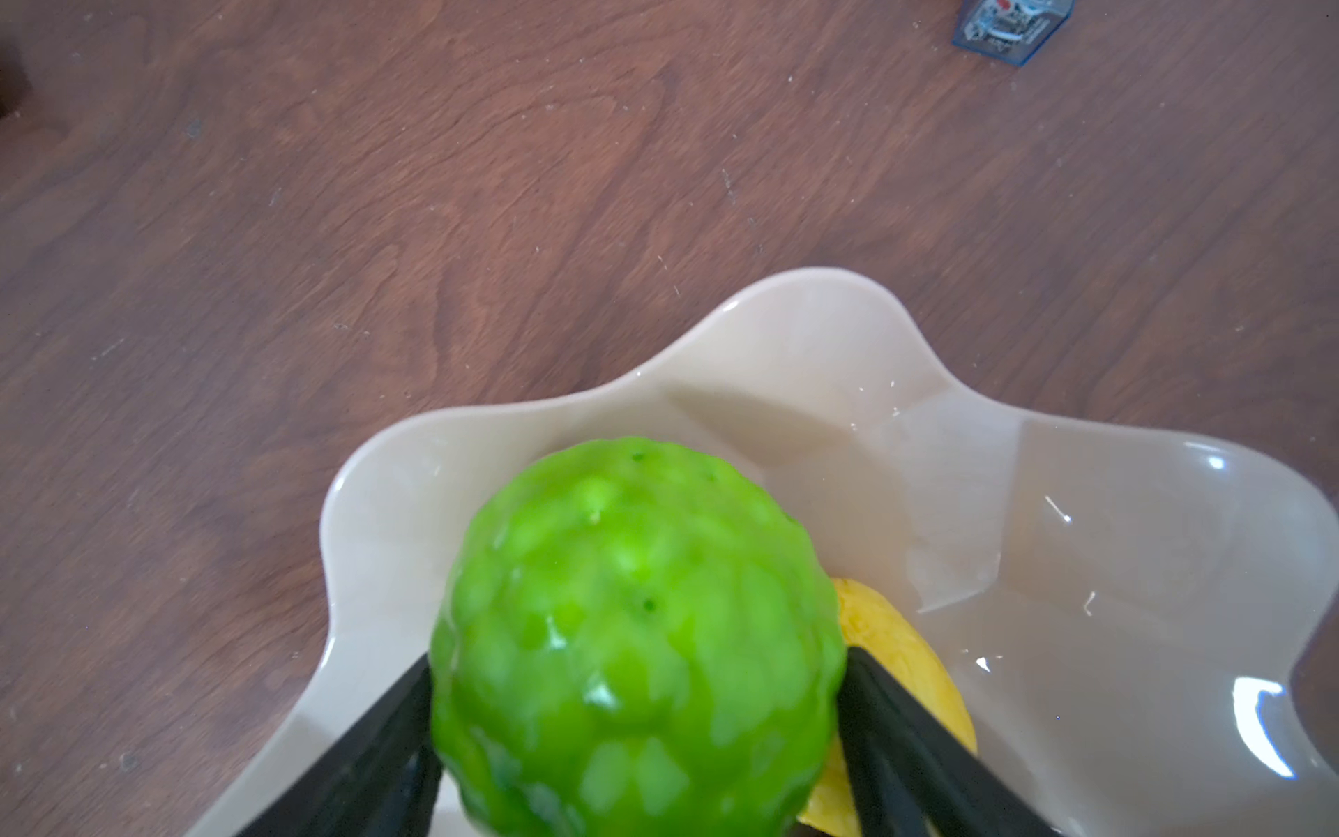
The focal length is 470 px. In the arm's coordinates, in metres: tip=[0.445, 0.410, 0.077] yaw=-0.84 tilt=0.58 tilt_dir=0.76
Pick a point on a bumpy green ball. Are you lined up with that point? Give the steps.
Bumpy green ball: at (639, 652)
Spot straight below the gripper: (639, 676)
Error right in the picture ≈ 0.001 m
Error up in the picture ≈ 0.016 m
Picture right, in the arm's axes = (cos(yaw), sin(yaw)) = (cos(-0.84), sin(-0.84)) = (0.667, -0.745)
Picture up, in the arm's axes = (-sin(yaw), cos(yaw)) = (0.745, 0.667)
Move = error right × picture right + error up × picture up = 0.001 × (0.667, -0.745) + 0.016 × (0.745, 0.667) = (0.013, 0.010) m
Target = tip + move = (0.445, 0.410) + (0.013, 0.010) = (0.458, 0.420) m
Distance to move = √(0.013² + 0.010²) = 0.016 m
Lined up (within 0.02 m)? 0.016 < 0.02, so yes
